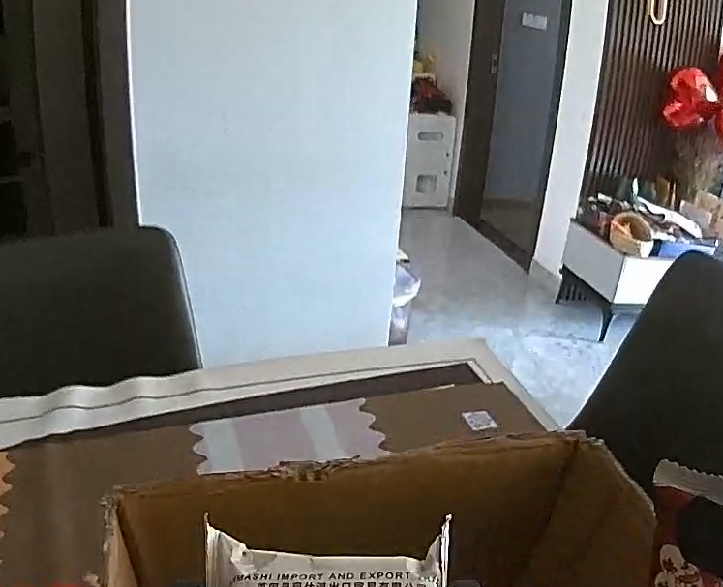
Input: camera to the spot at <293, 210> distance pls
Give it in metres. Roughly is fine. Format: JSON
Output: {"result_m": 1.3}
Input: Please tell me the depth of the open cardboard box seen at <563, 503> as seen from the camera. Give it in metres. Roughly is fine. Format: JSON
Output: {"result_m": 0.3}
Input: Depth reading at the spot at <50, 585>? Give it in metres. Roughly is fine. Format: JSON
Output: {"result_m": 0.3}
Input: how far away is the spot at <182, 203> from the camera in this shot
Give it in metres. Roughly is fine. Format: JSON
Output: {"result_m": 1.2}
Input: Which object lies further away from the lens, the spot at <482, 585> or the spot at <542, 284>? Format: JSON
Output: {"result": "spot at <542, 284>"}
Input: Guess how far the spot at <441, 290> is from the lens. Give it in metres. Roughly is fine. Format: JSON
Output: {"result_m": 2.6}
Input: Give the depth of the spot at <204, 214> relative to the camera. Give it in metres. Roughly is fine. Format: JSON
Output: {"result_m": 1.3}
